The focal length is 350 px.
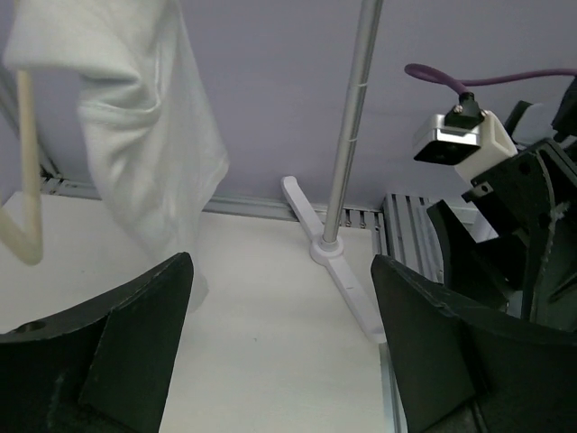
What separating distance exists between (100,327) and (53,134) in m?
0.769

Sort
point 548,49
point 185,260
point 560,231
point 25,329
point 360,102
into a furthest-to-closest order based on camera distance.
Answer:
point 548,49 > point 360,102 > point 560,231 > point 185,260 > point 25,329

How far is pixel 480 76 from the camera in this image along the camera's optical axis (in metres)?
0.545

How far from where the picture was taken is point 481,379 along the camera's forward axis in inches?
2.75

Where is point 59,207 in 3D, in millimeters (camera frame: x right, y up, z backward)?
(-440, 24, -666)

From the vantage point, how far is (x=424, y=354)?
99 millimetres

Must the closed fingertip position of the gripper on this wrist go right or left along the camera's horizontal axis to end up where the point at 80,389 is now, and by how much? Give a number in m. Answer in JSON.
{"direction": "left", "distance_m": 0.040}

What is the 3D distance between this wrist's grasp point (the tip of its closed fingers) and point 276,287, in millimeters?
444

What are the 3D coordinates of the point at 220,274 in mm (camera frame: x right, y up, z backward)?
(-117, -92, -592)

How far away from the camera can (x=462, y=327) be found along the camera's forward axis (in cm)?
7.7

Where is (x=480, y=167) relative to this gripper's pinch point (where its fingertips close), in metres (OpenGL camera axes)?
(0.151, 0.060, -0.123)

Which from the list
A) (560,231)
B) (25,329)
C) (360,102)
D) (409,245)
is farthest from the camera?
(409,245)

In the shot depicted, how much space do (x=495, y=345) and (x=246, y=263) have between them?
558mm

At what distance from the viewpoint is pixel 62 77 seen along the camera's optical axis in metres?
0.597

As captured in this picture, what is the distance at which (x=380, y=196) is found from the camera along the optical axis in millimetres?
751

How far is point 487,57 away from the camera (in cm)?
52.3

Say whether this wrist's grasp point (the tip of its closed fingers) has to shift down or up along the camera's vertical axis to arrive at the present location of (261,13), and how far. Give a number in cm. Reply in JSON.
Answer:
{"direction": "up", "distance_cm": 31.4}

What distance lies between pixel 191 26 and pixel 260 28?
0.337 feet

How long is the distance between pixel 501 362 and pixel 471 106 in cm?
23.6

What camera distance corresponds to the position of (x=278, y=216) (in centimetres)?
70.9

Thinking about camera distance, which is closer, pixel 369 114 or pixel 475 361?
pixel 475 361

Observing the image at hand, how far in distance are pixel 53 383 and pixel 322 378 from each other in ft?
1.574

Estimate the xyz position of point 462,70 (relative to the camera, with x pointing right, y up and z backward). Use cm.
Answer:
(26.8, 23.2, -54.1)

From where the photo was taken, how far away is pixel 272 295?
1.879ft

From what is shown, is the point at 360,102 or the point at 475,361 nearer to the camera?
the point at 475,361

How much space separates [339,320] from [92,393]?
19.96 inches

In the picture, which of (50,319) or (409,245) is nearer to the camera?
(50,319)
